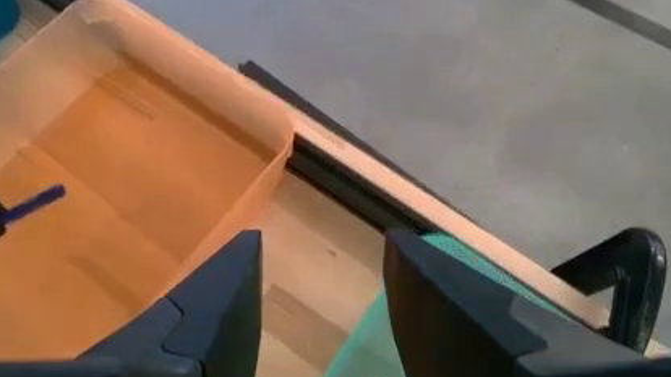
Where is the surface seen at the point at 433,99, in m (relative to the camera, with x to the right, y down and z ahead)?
(0.271, -0.251, 1.502)

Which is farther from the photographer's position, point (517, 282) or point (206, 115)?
point (206, 115)

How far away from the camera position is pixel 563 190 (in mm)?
1417

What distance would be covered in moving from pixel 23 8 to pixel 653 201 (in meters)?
1.487

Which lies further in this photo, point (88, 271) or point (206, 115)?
point (206, 115)

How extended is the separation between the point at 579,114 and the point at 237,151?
1376 millimetres

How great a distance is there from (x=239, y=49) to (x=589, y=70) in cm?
102.6

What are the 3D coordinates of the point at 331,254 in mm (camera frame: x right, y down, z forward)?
(-4, 44, 356)

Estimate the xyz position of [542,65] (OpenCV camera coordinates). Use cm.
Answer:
(60.0, -36.2, 158.7)

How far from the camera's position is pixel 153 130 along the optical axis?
382mm

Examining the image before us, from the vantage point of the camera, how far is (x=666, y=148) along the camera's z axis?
150.3cm

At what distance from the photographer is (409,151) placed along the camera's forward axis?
4.683 feet

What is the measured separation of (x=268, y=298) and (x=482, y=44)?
1.440 metres

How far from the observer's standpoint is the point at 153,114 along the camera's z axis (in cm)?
38.8

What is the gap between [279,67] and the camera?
1.511 meters

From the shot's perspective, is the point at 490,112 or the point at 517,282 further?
the point at 490,112

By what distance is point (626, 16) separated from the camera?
170.3cm

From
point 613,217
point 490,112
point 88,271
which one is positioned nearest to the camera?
point 88,271

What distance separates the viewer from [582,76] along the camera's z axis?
5.191 feet

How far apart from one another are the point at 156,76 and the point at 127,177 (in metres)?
0.089

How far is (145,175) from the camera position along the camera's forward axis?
14.44 inches

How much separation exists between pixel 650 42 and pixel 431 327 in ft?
6.203

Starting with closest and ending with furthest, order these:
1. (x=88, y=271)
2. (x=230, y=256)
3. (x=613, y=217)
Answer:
1. (x=230, y=256)
2. (x=88, y=271)
3. (x=613, y=217)
